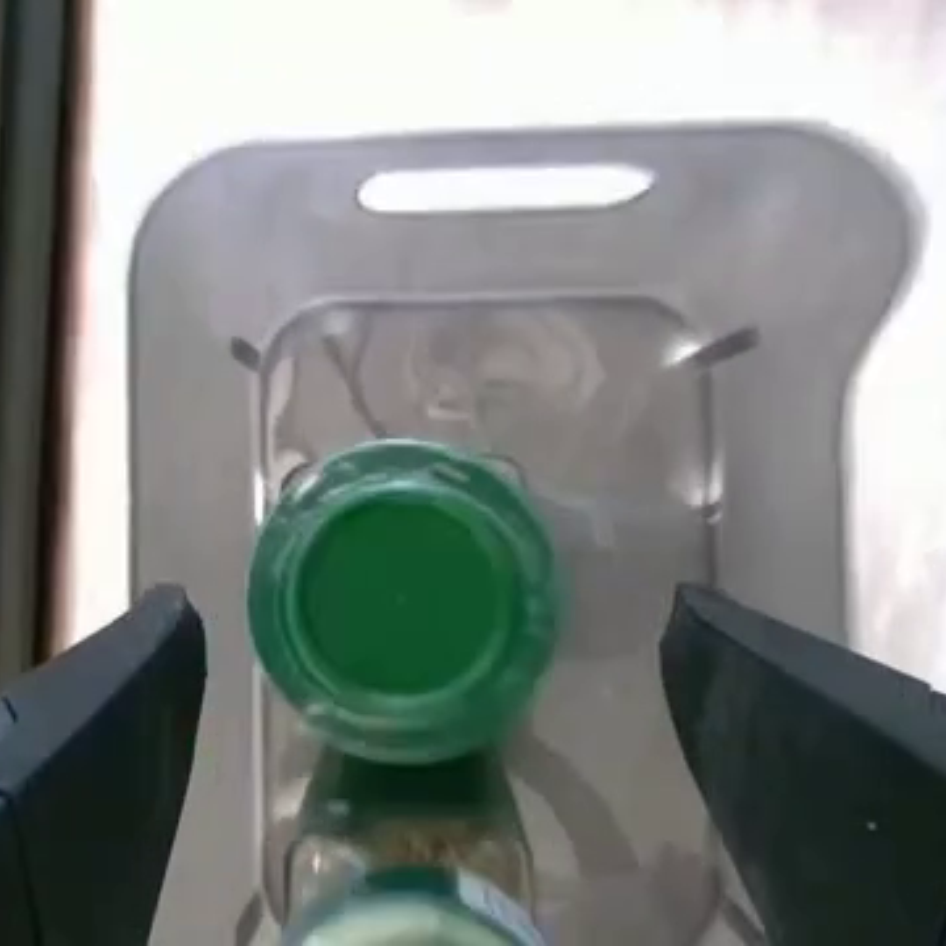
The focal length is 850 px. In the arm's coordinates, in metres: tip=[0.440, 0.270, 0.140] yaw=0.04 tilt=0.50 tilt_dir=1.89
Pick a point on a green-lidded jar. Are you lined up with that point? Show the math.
Green-lidded jar: at (400, 603)
Spot straight below the gripper: (433, 627)
Offset right in the picture ≈ -0.005 m
Offset up in the picture ≈ 0.003 m
Picture right, in the arm's axes = (cos(yaw), sin(yaw)) = (cos(0.04), sin(0.04)) = (0.999, 0.040)
Picture up, in the arm's axes = (-sin(yaw), cos(yaw)) = (-0.040, 0.999)
Move = offset right * picture right + offset up * picture up = -0.005 * (0.999, 0.040) + 0.003 * (-0.040, 0.999) = (-0.005, 0.003) m
Target = tip + move = (0.440, 0.270) + (-0.005, 0.003) = (0.435, 0.273) m
Distance to move = sqrt((-0.005)^2 + 0.003^2) = 0.006 m
Lined up (within 0.02 m)? 0.006 < 0.02, so yes
